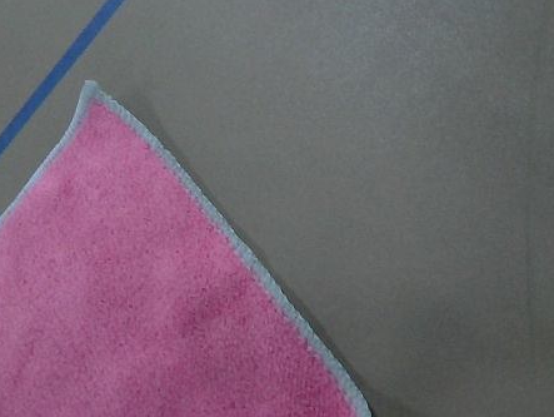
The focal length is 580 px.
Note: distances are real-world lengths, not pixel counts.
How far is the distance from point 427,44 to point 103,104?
0.15 meters

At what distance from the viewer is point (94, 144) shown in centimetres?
27.4

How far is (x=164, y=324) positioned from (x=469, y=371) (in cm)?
11.7

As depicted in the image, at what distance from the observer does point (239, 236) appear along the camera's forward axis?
9.05 inches

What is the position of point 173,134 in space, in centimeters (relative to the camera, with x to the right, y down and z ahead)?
(-4.6, -3.3, 25.7)

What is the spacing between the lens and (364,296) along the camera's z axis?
20.1cm

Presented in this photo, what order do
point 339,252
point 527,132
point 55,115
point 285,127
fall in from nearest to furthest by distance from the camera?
point 527,132, point 339,252, point 285,127, point 55,115

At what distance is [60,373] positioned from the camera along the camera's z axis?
0.818 ft

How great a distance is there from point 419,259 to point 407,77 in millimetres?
68

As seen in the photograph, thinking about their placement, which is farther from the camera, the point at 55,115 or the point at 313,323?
the point at 55,115

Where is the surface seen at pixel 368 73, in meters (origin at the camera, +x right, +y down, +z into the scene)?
(0.035, -0.052, 0.221)

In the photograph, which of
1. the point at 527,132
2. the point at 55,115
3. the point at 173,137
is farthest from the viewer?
the point at 55,115

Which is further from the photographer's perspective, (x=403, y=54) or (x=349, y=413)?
(x=403, y=54)

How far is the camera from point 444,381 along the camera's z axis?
0.18m

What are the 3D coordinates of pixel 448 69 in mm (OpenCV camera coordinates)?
(62, -50, 206)

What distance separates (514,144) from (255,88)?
0.11m

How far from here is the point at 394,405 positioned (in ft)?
0.62

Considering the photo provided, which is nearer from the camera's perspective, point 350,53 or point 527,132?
point 527,132

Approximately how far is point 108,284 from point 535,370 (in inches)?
6.69

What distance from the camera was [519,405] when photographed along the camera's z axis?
17.2 centimetres

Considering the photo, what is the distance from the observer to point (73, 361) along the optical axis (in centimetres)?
24.8

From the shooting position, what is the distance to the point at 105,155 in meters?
0.27

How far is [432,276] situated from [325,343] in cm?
4.4
